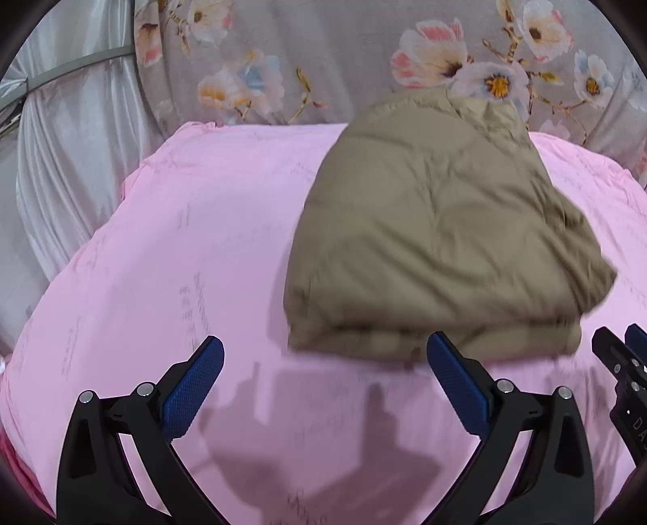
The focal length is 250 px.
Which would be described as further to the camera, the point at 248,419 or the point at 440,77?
the point at 440,77

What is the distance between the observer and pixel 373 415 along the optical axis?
13.0 centimetres

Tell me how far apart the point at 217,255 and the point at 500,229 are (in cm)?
26.9

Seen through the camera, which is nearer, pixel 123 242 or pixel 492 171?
pixel 492 171

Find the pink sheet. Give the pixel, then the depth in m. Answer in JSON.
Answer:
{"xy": [182, 250], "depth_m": 0.286}

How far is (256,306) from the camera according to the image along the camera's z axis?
20.8 cm

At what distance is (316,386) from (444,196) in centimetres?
14.3

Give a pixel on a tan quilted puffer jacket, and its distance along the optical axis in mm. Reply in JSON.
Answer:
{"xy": [437, 234], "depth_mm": 114}

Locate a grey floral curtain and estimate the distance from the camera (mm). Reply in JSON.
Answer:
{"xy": [344, 60], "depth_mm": 414}

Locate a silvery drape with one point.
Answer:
(68, 161)

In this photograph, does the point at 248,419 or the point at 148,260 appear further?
the point at 148,260

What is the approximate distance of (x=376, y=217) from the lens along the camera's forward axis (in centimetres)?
13.1

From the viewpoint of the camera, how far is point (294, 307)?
0.147m

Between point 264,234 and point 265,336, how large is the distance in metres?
0.139

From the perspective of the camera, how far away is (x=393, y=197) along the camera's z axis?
0.138 metres

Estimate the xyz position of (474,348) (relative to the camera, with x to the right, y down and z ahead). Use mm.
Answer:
(91, 52, 123)

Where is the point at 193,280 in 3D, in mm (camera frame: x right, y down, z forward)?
(-140, 20, 244)

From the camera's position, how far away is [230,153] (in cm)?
46.1

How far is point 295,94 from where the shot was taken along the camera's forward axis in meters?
0.510

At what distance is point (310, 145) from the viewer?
462mm

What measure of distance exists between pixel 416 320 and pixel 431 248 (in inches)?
1.47
